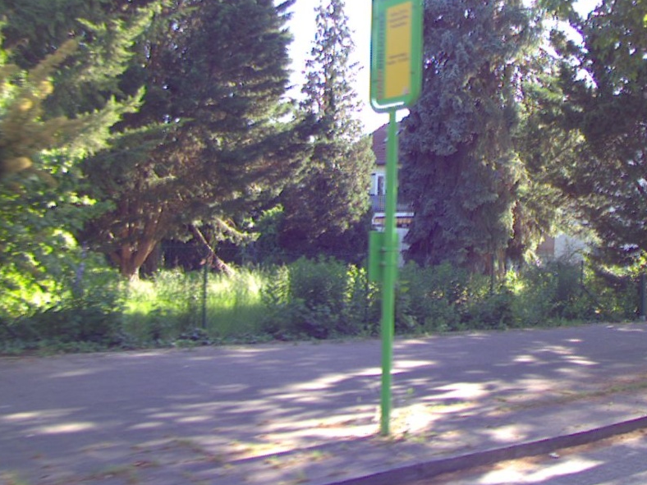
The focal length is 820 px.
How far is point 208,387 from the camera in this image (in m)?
7.13

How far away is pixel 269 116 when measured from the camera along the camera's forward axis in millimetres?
26327

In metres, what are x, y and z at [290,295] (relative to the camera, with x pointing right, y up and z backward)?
(-0.49, -0.76, -12.30)

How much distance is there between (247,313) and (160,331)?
1.36 meters

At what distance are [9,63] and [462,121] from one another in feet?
57.2

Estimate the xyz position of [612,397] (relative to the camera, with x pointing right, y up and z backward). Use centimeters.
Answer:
(273, -141, -760)

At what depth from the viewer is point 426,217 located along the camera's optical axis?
24.8 meters

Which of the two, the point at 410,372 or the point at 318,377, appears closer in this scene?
the point at 318,377

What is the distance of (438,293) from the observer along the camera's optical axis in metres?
15.0

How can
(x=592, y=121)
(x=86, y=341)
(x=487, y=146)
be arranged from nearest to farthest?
(x=86, y=341), (x=592, y=121), (x=487, y=146)

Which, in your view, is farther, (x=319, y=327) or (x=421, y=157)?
(x=421, y=157)

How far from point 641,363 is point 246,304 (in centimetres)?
676

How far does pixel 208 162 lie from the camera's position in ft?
72.3

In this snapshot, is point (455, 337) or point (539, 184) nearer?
point (455, 337)

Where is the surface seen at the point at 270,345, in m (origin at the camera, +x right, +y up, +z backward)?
(-0.64, -1.21, -9.97)

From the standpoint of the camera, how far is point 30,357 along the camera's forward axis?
8.28 metres

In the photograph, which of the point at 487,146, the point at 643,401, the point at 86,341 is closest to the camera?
the point at 643,401

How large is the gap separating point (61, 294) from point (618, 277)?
1455 cm

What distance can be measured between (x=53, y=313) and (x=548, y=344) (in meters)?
6.58

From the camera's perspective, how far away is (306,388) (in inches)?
288

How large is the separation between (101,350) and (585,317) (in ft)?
32.5

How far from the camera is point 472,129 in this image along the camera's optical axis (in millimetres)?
24894

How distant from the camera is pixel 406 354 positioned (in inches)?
377
